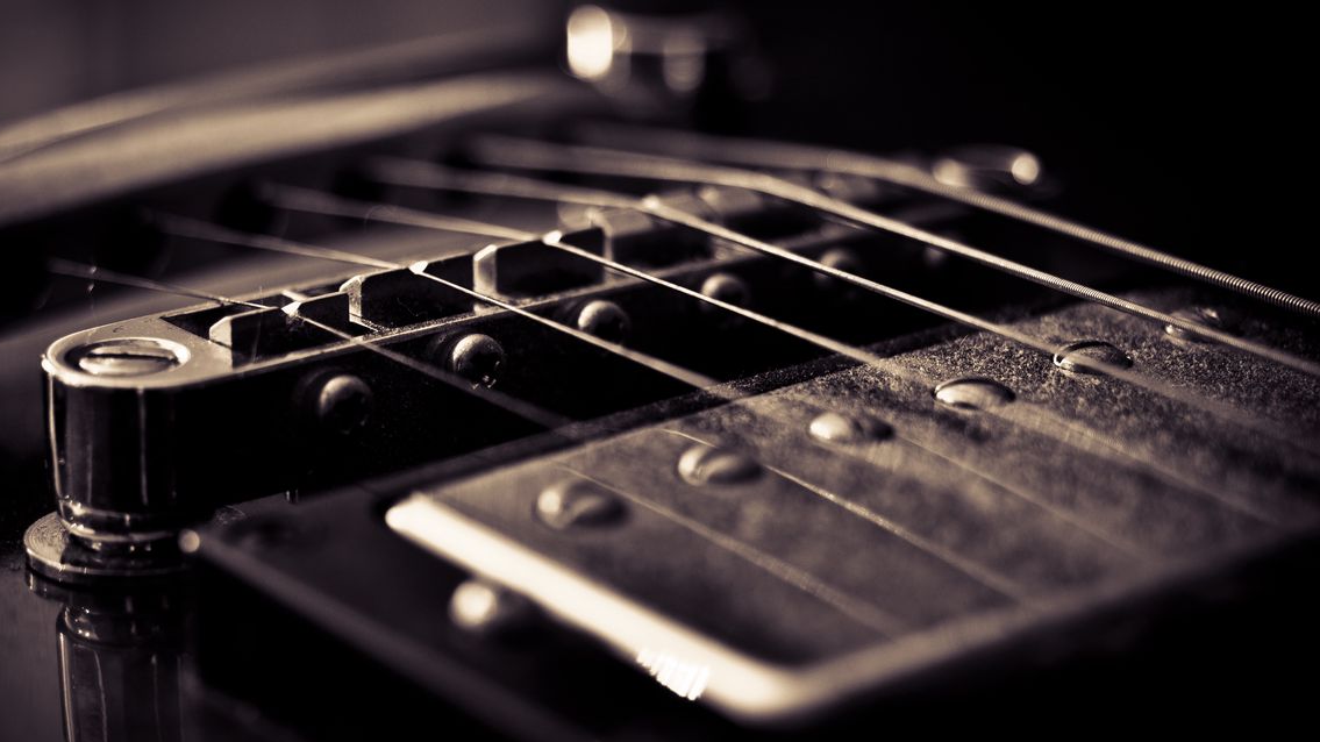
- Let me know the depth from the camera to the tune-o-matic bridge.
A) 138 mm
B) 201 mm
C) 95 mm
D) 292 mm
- B
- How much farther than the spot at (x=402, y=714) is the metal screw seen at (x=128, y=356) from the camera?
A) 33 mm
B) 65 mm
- A
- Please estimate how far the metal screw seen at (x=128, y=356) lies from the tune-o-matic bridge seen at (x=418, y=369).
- 23 mm
